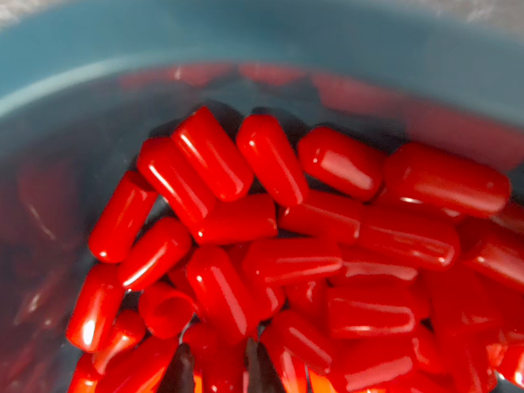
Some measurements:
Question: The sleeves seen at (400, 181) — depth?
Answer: 7.5 centimetres.

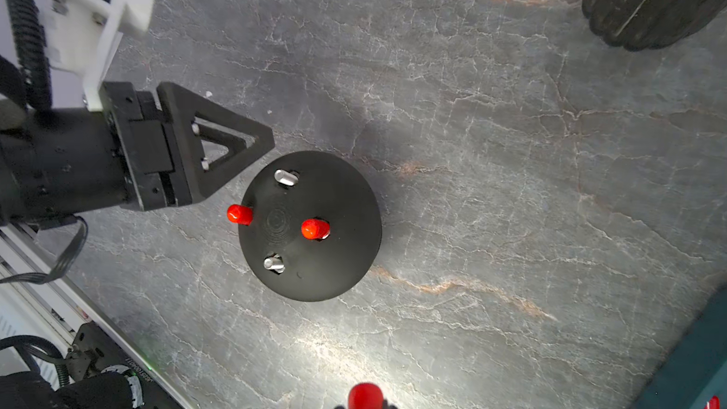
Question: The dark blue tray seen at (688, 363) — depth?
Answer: 22.8 centimetres.

